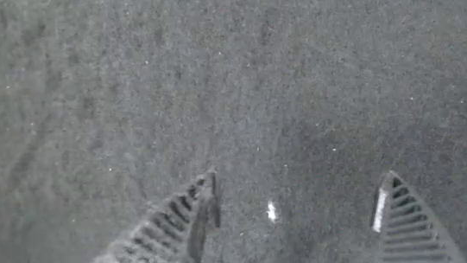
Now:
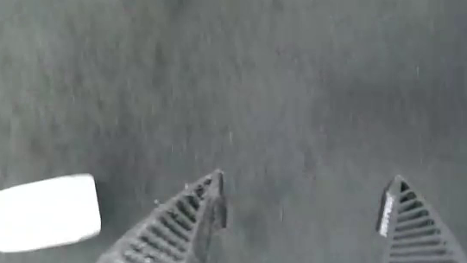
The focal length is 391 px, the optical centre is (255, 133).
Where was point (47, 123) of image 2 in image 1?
[112, 82]
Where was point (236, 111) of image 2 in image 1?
[353, 122]
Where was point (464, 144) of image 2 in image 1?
out of view
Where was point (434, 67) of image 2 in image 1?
out of view
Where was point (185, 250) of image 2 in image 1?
on the gripper
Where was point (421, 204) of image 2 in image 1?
on the gripper
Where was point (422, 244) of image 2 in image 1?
on the gripper
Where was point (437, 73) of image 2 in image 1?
out of view
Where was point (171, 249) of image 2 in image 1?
on the gripper
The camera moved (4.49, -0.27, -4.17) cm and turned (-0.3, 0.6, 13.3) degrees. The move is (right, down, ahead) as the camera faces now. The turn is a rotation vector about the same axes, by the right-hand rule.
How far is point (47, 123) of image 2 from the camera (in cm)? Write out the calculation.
Same point in image 1: (112, 82)
Lens distortion: small
Corrected for the turn = (112, 82) rotated by (0.3, -0.6, -13.3) degrees = (99, 115)
Disparity in x = 99 − 47 = 52 px
Pixels from centre = 99 − 255 = -156 px
Depth = (focal length × move right − pixels from centre × move ahead) ÷ disparity = (391 × 4.49 − (-156) × (-4.17)) ÷ 52 = (1755.59 − 650.52) ÷ 52 = 1105.07 ÷ 52 = 21.3 cm
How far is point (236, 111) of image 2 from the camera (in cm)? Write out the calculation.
Same point in image 1: (353, 122)
Lens distortion: small
Corrected for the turn = (353, 122) rotated by (0.3, -0.6, -13.3) degrees = (343, 98)
Disparity in x = 343 − 236 = 107 px
Pixels from centre = 343 − 255 = 88 px
Depth = (focal length × move right − pixels from centre × move ahead) ÷ disparity = (391 × 4.49 − 88 × (-4.17)) ÷ 107 = (1755.59 − (-366.96)) ÷ 107 = 2122.55 ÷ 107 = 19.8 cm
